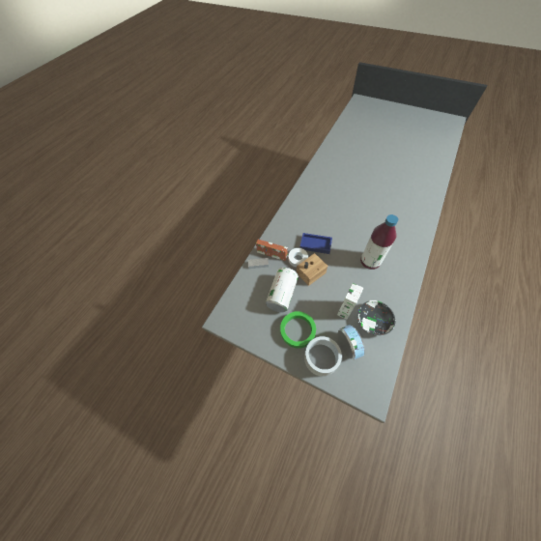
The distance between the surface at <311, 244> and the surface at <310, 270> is 5.1 inches.
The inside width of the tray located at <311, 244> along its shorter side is 1.9 inches.
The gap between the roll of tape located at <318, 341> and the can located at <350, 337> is 0.7 inches.
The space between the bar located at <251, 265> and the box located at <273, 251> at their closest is 0.7 inches.
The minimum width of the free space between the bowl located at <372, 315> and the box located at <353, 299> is 0.6 inches.
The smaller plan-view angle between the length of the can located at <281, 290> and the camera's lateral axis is 72 degrees.
